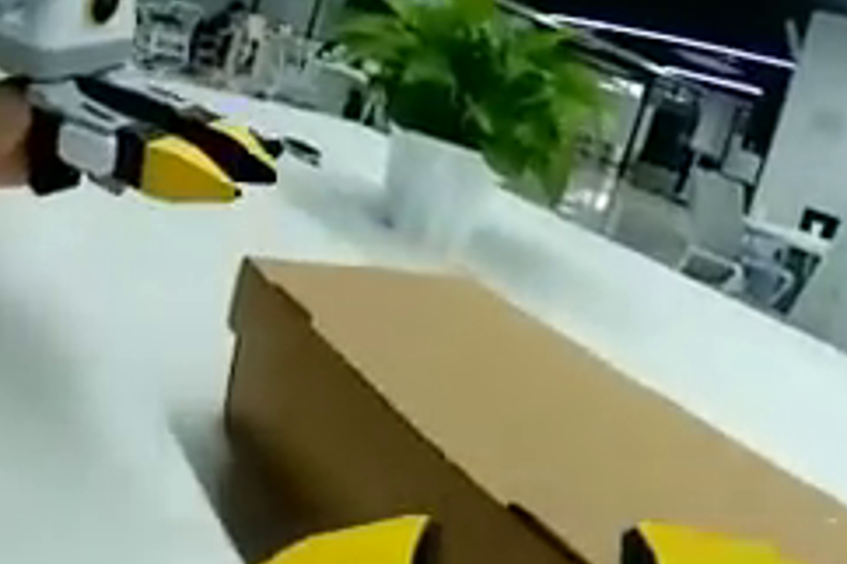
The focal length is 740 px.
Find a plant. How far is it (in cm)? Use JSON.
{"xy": [463, 75], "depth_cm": 88.5}
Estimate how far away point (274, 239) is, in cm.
71.1
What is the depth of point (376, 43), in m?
0.928
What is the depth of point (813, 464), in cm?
54.4
